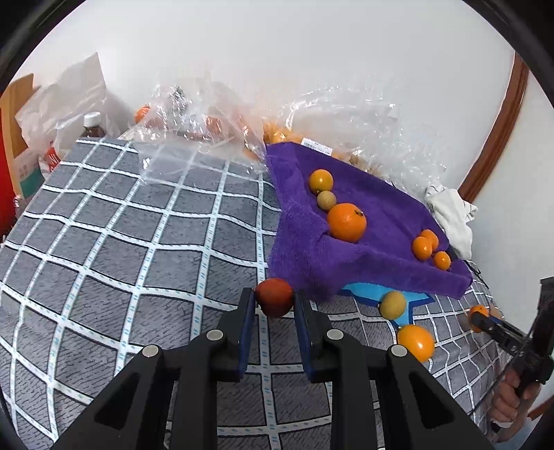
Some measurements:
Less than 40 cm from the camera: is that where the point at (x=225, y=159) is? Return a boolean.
True

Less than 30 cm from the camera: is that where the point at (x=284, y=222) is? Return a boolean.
True

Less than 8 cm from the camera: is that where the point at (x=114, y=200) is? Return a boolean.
False

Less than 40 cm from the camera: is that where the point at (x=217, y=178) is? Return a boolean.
True

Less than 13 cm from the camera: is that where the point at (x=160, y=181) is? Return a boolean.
False

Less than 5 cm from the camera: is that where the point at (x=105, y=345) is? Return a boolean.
False

